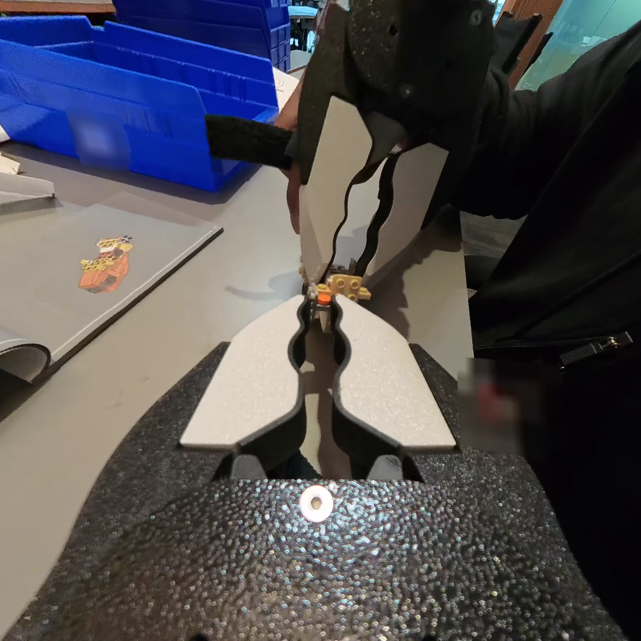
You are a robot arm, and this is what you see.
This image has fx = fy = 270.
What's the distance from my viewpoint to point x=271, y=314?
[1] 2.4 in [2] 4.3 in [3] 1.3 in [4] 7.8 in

2

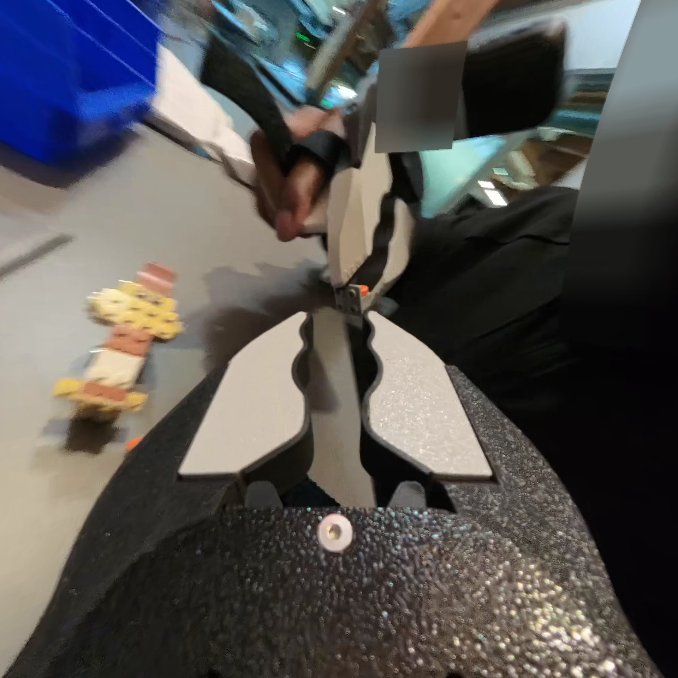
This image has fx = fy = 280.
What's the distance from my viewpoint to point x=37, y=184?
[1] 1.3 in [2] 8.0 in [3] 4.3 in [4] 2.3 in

2

